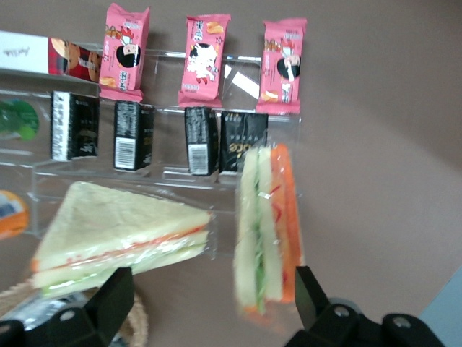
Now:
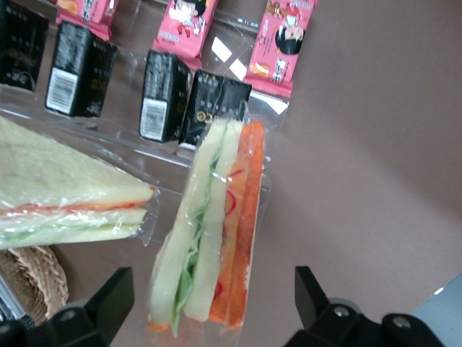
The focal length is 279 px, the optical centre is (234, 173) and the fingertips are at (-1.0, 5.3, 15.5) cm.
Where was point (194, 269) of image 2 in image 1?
[263, 265]
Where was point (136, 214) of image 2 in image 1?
[201, 235]
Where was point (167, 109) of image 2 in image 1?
[207, 149]
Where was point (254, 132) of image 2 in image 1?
[280, 153]
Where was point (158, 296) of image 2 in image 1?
[243, 289]
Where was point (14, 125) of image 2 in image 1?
[100, 187]
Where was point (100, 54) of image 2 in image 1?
[146, 117]
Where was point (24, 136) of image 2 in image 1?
[109, 194]
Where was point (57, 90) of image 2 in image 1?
[122, 153]
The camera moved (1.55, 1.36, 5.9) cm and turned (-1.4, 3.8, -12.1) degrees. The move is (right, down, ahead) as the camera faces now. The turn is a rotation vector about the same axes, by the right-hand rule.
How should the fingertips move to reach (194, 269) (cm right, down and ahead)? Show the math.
Same point in image 1: (263, 265)
Lens distortion: small
Corrected for the turn = (263, 265) rotated by (1.4, -3.8, 12.1) degrees = (225, 259)
Disparity in x = 225 - 194 = 31 px
Pixels from centre = 225 - 234 = -9 px
Depth = (focal length * move right - pixels from centre * move ahead) / disparity = (279 * 1.55 - (-9) * 5.9) / 31 = (432.45 - (-53.1)) / 31 = 485.55 / 31 = 15.7 cm
Right of the camera = (x - centre x) * depth / focal length = (194 - 234) * 15.7 / 279 = -2.3 cm
Down from the camera = (y - centre y) * depth / focal length = (269 - 173) * 15.7 / 279 = 5.4 cm
Offset = (right, down, depth) - fingertips = (-2.3, 5.4, 15.7) - (-1.0, 5.3, 15.5) = (-1.3, 0.1, 0.2) cm
Between the fingers? yes
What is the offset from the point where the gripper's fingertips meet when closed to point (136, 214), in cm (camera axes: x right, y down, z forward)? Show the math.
Same point in image 1: (201, 235)
Lens distortion: small
Corrected for the turn = (201, 235) rotated by (1.4, -3.8, 12.1) degrees = (171, 218)
Disparity in x = 171 - 136 = 35 px
Pixels from centre = 171 - 234 = -63 px
Depth = (focal length * move right - pixels from centre * move ahead) / disparity = (279 * 1.55 - (-63) * 5.9) / 35 = (432.45 - (-371.7)) / 35 = 804.15 / 35 = 23.0 cm
Right of the camera = (x - centre x) * depth / focal length = (136 - 234) * 23.0 / 279 = -8.1 cm
Down from the camera = (y - centre y) * depth / focal length = (214 - 173) * 23.0 / 279 = 3.4 cm
Offset = (right, down, depth) - fingertips = (-8.1, 3.4, 23.0) - (-1.0, 5.3, 15.5) = (-7.1, -1.9, 7.5) cm
Between the fingers? no
